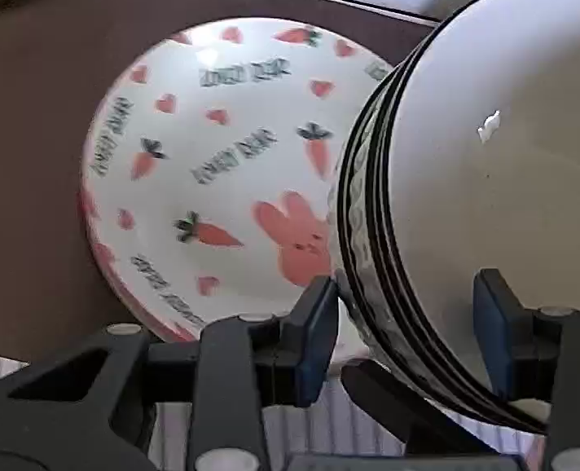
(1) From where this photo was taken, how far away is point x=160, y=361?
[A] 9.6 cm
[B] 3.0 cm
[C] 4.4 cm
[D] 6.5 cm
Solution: A
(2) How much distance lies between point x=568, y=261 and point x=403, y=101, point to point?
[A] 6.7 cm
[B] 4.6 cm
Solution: A
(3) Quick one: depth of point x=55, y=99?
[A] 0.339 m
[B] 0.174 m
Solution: A
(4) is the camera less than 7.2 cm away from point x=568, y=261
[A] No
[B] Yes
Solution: A
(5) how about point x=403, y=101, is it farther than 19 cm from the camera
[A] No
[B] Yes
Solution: A
